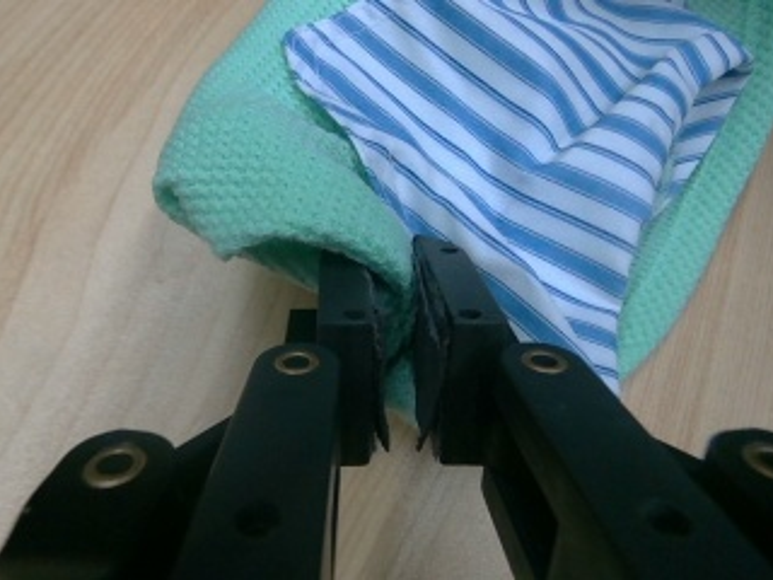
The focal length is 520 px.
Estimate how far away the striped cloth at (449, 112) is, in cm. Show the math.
Physical size ≈ 10.5 cm
Endpoints: (286, 43), (664, 203)
Size in pixels = √((664 − 286)² + (203 − 43)²) = 410 px
Depth = focal length × physical size ÷ size in pixels = 520 × 10.5 ÷ 410 = 13.3 cm
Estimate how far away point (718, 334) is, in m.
0.141
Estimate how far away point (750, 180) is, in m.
0.162
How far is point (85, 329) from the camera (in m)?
0.129
